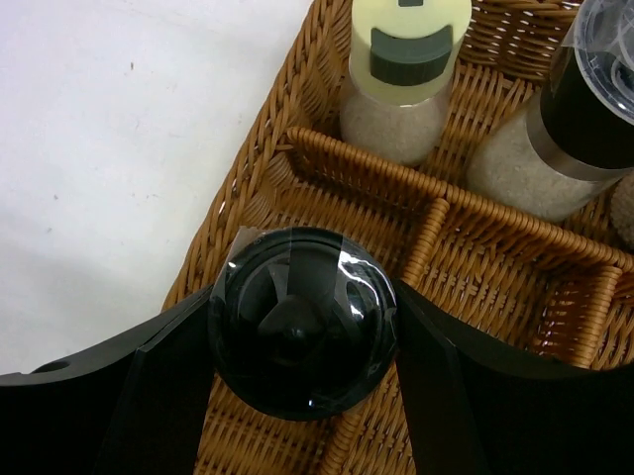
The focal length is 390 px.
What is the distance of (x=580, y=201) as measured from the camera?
0.18m

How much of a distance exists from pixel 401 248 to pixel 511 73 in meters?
0.13

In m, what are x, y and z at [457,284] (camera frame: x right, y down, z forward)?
(0.082, 0.026, 0.231)

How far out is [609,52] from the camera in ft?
0.37

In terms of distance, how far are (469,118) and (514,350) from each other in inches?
8.07

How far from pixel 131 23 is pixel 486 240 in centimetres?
30.7

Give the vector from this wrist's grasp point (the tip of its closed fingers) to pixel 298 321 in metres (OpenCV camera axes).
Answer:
(-0.001, 0.004, -0.035)

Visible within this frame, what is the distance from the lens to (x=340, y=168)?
0.703 ft

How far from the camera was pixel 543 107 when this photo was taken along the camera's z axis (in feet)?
0.48

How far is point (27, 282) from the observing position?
26.8 centimetres

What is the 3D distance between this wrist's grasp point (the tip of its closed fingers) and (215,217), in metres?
0.07

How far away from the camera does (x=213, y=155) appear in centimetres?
27.2

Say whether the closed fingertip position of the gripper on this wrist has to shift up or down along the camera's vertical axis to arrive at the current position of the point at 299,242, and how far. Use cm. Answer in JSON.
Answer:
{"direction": "up", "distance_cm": 1.9}

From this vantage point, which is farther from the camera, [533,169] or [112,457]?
[533,169]

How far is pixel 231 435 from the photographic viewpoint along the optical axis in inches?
9.01

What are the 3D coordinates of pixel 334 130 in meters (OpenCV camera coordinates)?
(0.010, -0.072, 0.252)

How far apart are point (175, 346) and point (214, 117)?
0.709ft

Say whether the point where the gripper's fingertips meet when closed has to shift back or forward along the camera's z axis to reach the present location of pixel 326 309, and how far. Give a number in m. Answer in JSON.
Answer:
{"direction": "back", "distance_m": 0.028}

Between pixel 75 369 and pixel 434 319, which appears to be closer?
pixel 75 369

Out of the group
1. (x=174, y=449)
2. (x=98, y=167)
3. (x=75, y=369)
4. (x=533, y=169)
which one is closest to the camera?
(x=75, y=369)

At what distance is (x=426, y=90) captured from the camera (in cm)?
16.5

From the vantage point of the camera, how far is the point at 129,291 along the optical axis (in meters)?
0.26

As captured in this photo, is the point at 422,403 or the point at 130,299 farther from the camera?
the point at 130,299

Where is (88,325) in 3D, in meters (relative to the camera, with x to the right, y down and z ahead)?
(-0.154, 0.056, 0.258)

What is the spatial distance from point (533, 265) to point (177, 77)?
274mm

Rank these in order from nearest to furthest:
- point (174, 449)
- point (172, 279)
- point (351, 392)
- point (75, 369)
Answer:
1. point (75, 369)
2. point (174, 449)
3. point (351, 392)
4. point (172, 279)

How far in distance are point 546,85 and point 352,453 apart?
20.5 centimetres
